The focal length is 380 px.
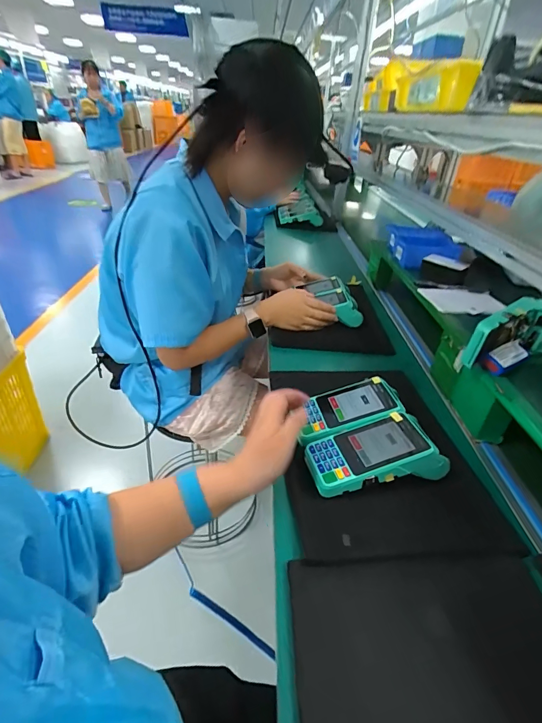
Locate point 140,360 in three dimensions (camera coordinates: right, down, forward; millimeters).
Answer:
(-275, -3, 804)

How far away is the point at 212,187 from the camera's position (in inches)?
27.32

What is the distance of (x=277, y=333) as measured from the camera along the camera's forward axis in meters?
0.82

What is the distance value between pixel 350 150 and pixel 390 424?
4.262 ft

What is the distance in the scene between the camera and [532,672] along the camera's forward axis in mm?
301

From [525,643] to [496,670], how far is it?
0.111ft

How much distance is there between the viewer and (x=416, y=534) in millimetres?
412

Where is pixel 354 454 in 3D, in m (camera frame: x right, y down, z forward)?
(0.105, 0.117, 0.480)

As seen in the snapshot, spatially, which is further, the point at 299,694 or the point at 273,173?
the point at 273,173

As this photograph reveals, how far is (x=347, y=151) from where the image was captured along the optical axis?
1.47 m

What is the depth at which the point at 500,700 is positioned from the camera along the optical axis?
11.65 inches

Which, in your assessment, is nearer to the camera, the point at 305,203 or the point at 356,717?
the point at 356,717

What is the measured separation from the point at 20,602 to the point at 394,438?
0.40 meters

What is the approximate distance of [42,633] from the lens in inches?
7.86

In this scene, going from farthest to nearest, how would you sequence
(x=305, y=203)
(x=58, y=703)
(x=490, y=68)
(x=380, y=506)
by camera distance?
1. (x=305, y=203)
2. (x=490, y=68)
3. (x=380, y=506)
4. (x=58, y=703)

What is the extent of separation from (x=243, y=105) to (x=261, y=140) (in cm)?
8.4

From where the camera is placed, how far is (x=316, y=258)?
5.220 ft

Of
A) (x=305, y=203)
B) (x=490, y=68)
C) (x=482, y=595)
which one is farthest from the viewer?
(x=305, y=203)

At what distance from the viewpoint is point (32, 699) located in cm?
17.2

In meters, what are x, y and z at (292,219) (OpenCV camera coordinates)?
(0.086, -0.560, 1.500)

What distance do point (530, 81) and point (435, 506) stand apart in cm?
66.9

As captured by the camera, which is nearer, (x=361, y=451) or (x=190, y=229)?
(x=361, y=451)

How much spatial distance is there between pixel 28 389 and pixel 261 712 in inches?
52.75
